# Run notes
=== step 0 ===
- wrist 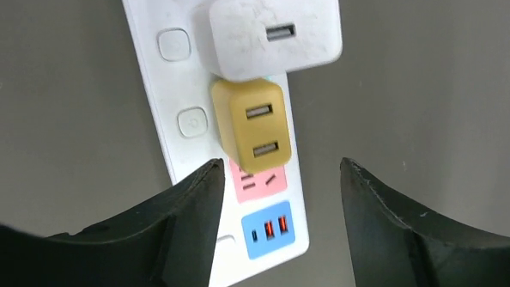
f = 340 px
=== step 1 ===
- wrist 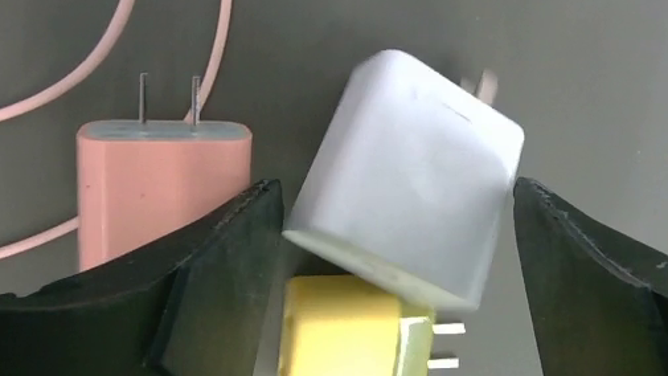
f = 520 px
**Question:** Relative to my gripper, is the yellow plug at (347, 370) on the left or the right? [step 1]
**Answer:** left

